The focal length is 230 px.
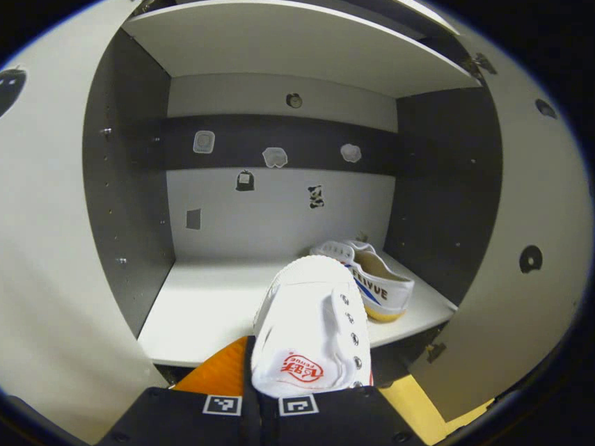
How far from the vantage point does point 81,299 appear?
0.088 m

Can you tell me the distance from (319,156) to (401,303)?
1.073ft

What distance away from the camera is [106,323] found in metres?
0.110

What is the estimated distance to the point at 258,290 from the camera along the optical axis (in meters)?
0.336

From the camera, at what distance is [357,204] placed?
47.5 cm

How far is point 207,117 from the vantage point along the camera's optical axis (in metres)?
0.340

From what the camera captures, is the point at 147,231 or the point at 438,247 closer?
the point at 147,231

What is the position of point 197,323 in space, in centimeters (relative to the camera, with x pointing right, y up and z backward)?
(-12.5, -14.9, -24.0)

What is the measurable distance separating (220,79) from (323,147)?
25.4 centimetres

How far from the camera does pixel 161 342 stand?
0.190 meters

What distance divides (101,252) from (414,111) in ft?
1.882

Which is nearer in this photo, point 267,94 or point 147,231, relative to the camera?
point 147,231

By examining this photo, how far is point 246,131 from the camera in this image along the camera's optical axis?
1.210 ft

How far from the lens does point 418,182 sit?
1.316 feet

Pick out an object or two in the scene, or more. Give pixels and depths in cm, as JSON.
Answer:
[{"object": "held shoe", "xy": [312, 328], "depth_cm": 11.7}]

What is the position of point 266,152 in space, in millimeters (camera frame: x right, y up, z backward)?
(-54, 150, -391)

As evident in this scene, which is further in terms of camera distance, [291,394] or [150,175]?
[150,175]

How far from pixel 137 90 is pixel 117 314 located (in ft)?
0.947
